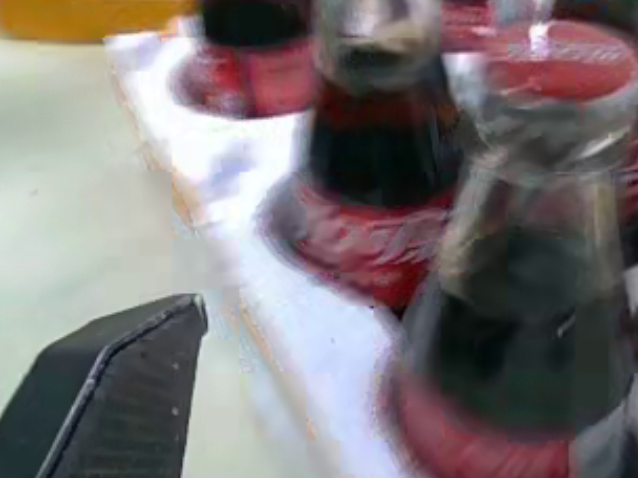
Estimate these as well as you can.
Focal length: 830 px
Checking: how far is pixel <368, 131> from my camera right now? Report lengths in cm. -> roughly 20.5 cm
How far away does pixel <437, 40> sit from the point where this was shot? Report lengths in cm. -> roughly 20.5 cm
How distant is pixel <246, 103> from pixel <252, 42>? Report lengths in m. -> roughly 0.021 m
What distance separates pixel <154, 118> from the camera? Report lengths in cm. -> roughly 28.1 cm
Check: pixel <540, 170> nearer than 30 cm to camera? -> yes
